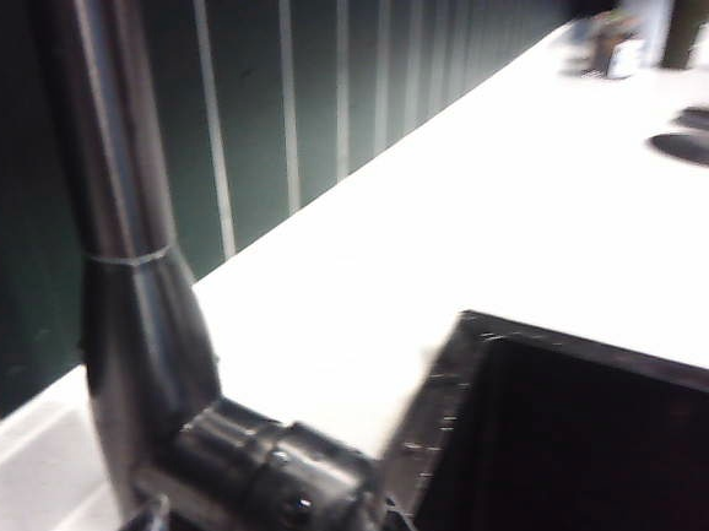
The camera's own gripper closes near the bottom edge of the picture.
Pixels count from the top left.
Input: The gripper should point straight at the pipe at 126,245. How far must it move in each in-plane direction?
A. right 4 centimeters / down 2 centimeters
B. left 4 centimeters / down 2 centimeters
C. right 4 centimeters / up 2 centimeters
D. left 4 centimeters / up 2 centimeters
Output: D
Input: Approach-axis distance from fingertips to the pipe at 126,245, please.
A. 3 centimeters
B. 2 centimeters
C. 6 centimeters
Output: C
